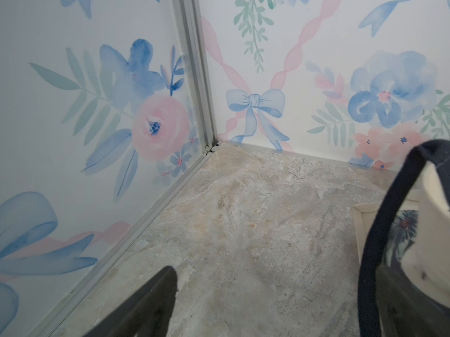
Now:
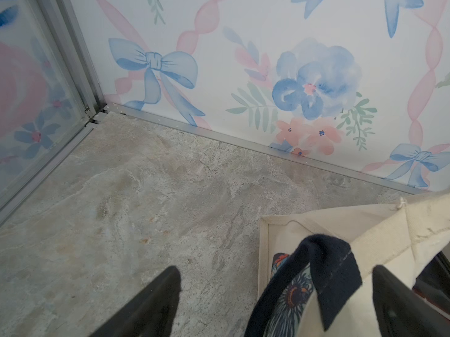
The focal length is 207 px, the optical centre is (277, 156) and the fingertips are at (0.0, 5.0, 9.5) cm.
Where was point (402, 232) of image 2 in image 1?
out of view
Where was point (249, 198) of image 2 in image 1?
[336, 200]
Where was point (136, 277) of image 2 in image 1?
[247, 251]
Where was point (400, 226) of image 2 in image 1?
out of view
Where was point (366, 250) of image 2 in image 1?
out of view
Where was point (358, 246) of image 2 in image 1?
out of view
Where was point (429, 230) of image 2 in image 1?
out of view
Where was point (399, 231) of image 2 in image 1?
out of view
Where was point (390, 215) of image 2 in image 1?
out of view
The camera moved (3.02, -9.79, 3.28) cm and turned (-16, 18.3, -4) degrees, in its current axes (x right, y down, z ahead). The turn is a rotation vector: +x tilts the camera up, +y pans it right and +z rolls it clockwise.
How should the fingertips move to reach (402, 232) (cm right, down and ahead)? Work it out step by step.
Match in image 1: out of view, so can't triangulate
Depth by eye ≈ 14.7 cm
Right of the camera ≈ 8.9 cm
Down from the camera ≈ 5.1 cm
From the fingertips = (right, down, depth) - fingertips = (8.9, 5.1, 14.7) - (0.0, 5.0, 9.5) = (8.9, 0.1, 5.2) cm
Between the fingers? no
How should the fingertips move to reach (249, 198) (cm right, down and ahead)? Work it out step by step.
Match in image 1: (336, 200)
Lens distortion: small
Corrected for the turn = (336, 200) rotated by (16, -18.3, 4) degrees = (266, 142)
Parallax in y = 142 - 198 = -56 px
Pixels from centre = 142 - 156 = -14 px
Depth = (focal length * move down - pixels from centre * move ahead) / parallax = (207 * (-9.79) - (-14) * 3.28) / (-56) = (-2026.53 - (-45.92)) / (-56) = -1980.61 / (-56) = 35.4 cm
Right of the camera ≈ -4.8 cm
Down from the camera ≈ 6.8 cm
From the fingertips = (right, down, depth) - fingertips = (-4.8, 6.8, 35.4) - (0.0, 5.0, 9.5) = (-4.8, 1.8, 25.9) cm
Between the fingers? no
